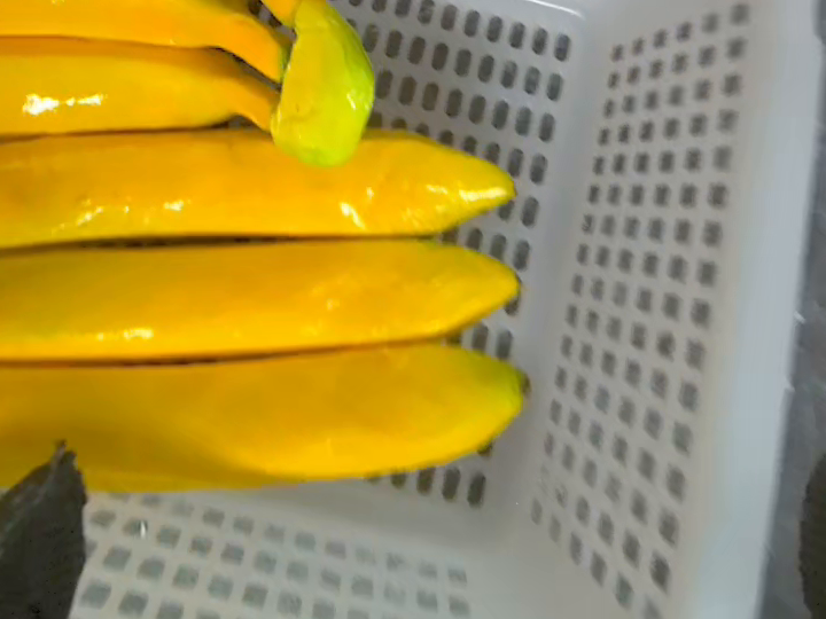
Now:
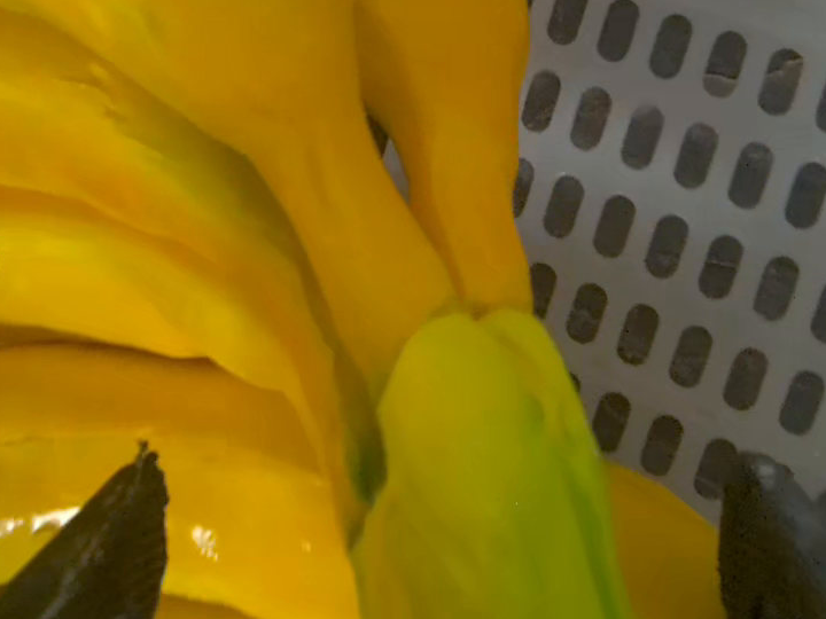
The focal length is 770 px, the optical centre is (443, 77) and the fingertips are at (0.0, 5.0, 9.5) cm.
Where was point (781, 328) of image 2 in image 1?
[433, 113]
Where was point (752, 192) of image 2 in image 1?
[417, 57]
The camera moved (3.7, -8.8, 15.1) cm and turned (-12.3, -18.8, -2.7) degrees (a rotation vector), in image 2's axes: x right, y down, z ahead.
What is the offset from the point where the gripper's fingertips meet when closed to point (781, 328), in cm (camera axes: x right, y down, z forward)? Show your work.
In image 1: (433, 113)
Lens distortion: small
Corrected for the turn = (433, 113) rotated by (12.3, 18.8, 2.7) degrees = (699, -52)
Disparity in y = -52 − 328 = -380 px
Pixels from centre = -52 − 77 = -129 px
Depth = (focal length × move down − pixels from centre × move ahead) / disparity = (770 × (-8.8) − (-129) × 15.1) / (-380) = (-6776 − (-1947.9)) / (-380) = -4828.1 / (-380) = 12.7 cm
Right of the camera ≈ 5.6 cm
Down from the camera ≈ 3.9 cm
Offset = (right, down, depth) − fingertips = (5.6, 3.9, 12.7) − (0.0, 5.0, 9.5) = (5.6, -1.1, 3.2) cm
Between the fingers? no
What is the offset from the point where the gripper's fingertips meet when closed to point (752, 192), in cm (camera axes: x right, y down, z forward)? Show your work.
In image 1: (417, 57)
Lens distortion: small
Corrected for the turn = (417, 57) rotated by (12.3, 18.8, 2.7) degrees = (686, -113)
Disparity in y = -113 − 192 = -305 px
Pixels from centre = -113 − 77 = -190 px
Depth = (focal length × move down − pixels from centre × move ahead) / disparity = (770 × (-8.8) − (-190) × 15.1) / (-305) = (-6776 − (-2869)) / (-305) = -3907 / (-305) = 12.8 cm
Right of the camera = (x − centre x) × depth / focal length = (752 − 443) × 12.8 / 770 = 5.1 cm
Down from the camera = (y − centre y) × depth / focal length = (192 − 77) × 12.8 / 770 = 1.9 cm
Offset = (right, down, depth) − fingertips = (5.1, 1.9, 12.8) − (0.0, 5.0, 9.5) = (5.1, -3.1, 3.3) cm
Between the fingers? no
